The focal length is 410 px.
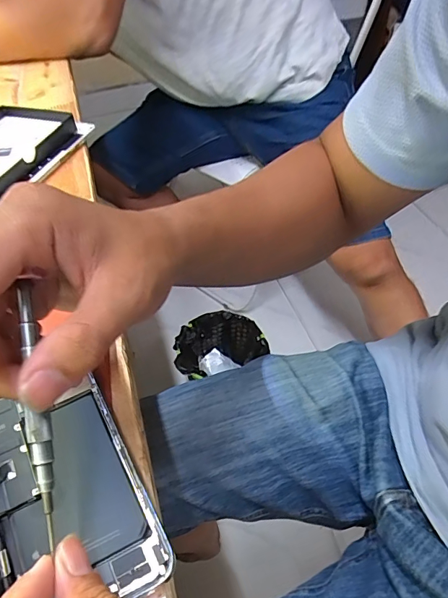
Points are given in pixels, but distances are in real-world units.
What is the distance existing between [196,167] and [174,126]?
99mm

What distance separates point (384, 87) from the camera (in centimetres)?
31.5

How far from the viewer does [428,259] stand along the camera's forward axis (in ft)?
4.141

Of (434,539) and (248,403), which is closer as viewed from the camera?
(434,539)

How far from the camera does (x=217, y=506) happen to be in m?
0.363

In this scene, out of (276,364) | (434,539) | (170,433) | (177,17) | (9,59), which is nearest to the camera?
(434,539)

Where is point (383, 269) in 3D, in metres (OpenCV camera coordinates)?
(0.313, -0.044, 0.890)

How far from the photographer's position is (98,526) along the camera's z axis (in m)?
0.179

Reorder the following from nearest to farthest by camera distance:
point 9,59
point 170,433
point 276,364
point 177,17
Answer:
point 170,433 < point 276,364 < point 9,59 < point 177,17

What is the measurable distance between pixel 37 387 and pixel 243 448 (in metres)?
0.252

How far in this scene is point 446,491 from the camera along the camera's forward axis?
311 mm

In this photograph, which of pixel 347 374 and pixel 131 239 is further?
pixel 347 374

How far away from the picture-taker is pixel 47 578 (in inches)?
5.27

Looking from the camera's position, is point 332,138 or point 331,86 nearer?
point 332,138

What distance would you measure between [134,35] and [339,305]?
0.765 metres

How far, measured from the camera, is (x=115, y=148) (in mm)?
968

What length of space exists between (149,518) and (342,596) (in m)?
0.213

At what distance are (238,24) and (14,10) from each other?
1.236 ft

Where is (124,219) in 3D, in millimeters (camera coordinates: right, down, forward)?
(-47, -34, 200)

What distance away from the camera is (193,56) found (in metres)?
0.850

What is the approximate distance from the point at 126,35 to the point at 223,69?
177 mm

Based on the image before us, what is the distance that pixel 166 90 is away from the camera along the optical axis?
2.934ft

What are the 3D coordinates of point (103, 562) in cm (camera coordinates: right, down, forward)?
(-5.6, 12.3, 16.8)
